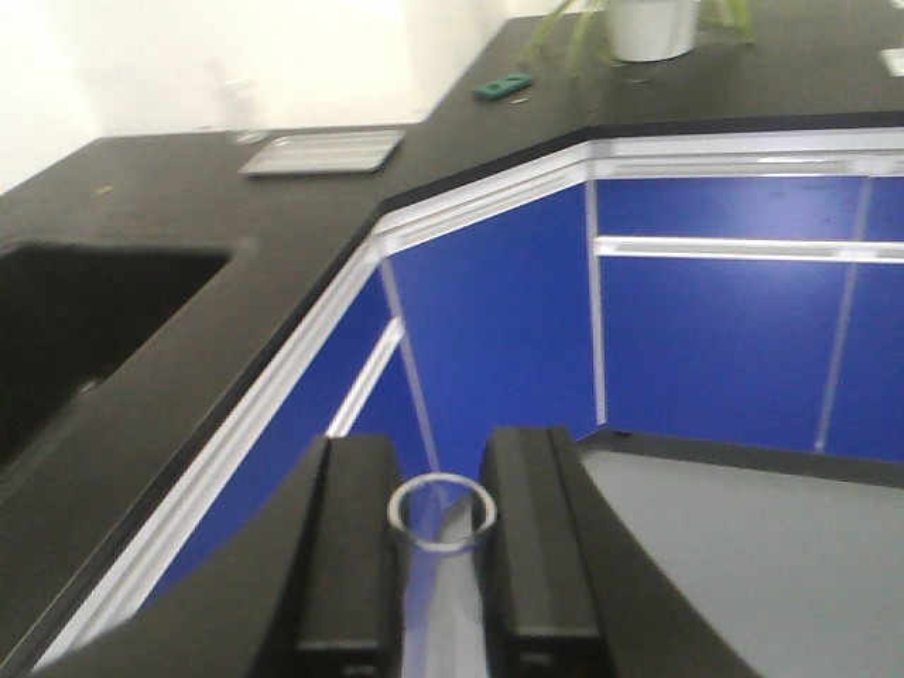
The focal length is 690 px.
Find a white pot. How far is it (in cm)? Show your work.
Position in the image: (647, 28)
Edges: (609, 31), (695, 31)
Size in pixels = 695 − 609 = 86 px
Actual size ≈ 14.6 cm
Depth = focal length × actual size ÷ size in pixels = 690 × 14.6 ÷ 86 = 117.1 cm
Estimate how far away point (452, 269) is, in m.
1.094
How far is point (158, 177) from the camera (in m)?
1.166
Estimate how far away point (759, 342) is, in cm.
123.0
